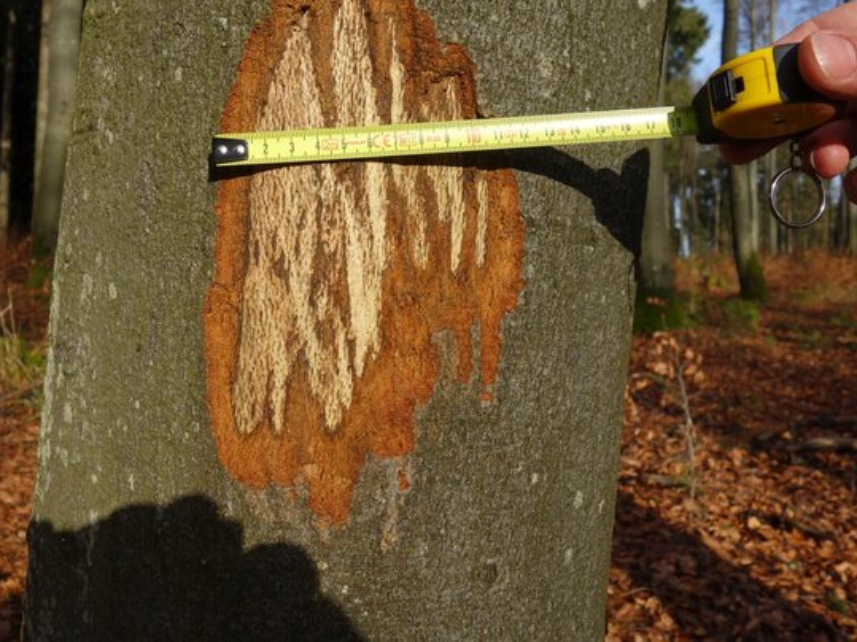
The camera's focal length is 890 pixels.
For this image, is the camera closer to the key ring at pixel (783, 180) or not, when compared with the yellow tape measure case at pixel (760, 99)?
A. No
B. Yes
A
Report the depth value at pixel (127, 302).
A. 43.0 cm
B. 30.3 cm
B
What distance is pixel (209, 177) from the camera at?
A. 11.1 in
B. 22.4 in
A
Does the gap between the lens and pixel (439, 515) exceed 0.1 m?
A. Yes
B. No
A
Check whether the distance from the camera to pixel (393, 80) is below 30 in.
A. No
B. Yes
B
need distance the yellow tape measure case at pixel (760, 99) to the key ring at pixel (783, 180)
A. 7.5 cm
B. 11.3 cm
A
